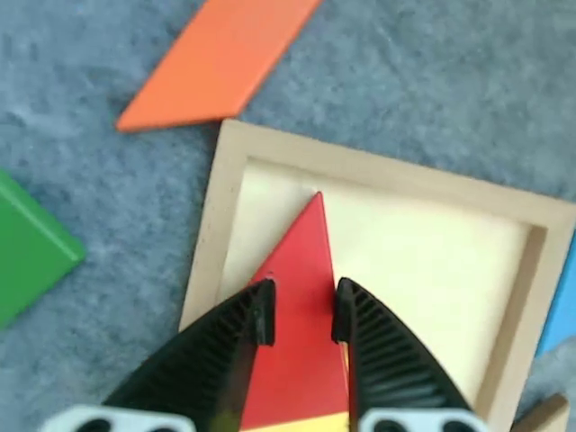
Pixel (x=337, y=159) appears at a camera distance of 125mm.
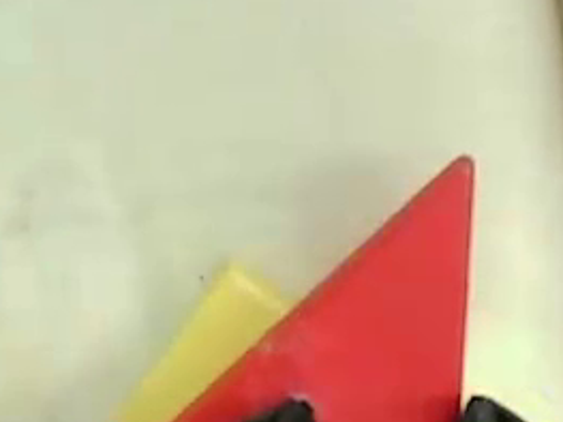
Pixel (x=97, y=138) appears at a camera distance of 138mm.
